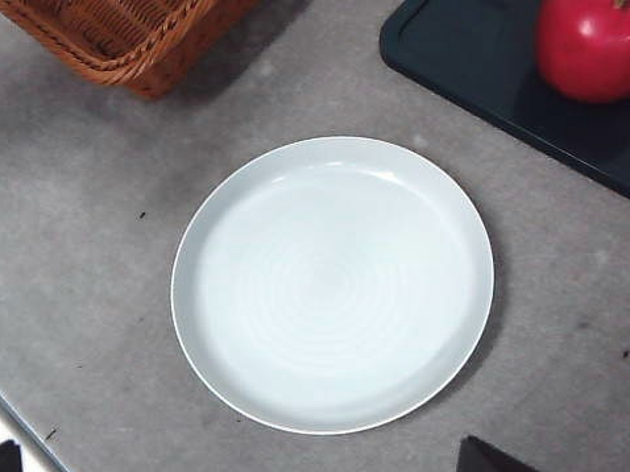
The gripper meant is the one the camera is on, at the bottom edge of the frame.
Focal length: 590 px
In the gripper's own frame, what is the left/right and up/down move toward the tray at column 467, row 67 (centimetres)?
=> 14.5 centimetres to the right, then 8.1 centimetres up
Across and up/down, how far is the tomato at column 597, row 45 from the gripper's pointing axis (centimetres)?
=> 18.2 centimetres to the right, then 9.1 centimetres up
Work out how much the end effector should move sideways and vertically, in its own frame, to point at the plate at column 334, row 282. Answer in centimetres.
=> 5.7 centimetres to the right, then 4.0 centimetres down
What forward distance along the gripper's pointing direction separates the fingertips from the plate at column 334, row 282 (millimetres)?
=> 237 millimetres
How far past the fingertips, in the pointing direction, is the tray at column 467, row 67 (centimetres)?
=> 30.9 centimetres
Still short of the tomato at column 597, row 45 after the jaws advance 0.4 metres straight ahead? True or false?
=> False
